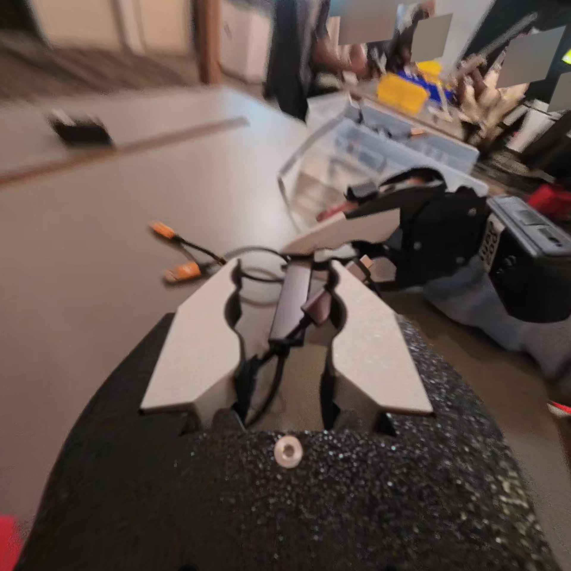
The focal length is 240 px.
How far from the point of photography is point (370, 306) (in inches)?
3.80

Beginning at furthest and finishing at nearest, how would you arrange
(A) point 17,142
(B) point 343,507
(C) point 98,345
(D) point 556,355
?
(A) point 17,142, (D) point 556,355, (C) point 98,345, (B) point 343,507

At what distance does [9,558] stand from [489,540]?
190mm

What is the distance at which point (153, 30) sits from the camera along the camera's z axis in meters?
3.358

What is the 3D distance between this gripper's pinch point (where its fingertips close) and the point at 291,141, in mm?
490

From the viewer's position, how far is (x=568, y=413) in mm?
239

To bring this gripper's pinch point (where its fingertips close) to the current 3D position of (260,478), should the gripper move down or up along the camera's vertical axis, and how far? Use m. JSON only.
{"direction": "down", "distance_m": 0.052}

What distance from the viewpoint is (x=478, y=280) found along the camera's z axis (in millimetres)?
254

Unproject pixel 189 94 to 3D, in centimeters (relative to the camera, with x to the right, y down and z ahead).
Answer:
(-22.5, -44.9, 56.2)

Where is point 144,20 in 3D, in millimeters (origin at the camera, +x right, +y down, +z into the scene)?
(-1889, -3546, 3208)

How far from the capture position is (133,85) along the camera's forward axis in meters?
2.422

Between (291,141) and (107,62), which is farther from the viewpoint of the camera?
(107,62)

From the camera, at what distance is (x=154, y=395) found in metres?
0.064

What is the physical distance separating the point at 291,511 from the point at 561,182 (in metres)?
4.850

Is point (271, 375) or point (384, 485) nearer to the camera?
point (384, 485)

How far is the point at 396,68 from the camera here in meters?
2.692

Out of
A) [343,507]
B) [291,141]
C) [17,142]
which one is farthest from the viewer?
[291,141]

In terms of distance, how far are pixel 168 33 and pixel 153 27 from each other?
0.276 metres

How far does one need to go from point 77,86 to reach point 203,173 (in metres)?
2.893

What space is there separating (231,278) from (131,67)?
4019mm

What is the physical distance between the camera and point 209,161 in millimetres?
386

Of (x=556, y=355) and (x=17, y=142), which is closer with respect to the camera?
(x=556, y=355)

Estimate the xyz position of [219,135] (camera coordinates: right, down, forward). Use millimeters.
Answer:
(-127, -288, 460)

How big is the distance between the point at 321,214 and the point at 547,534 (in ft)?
0.945

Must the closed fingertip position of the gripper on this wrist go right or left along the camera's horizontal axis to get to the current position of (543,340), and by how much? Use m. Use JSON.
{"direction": "right", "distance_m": 0.273}

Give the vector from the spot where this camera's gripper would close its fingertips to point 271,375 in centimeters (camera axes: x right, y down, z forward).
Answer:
(-1.1, 8.7, 3.9)

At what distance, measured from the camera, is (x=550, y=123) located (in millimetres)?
3084
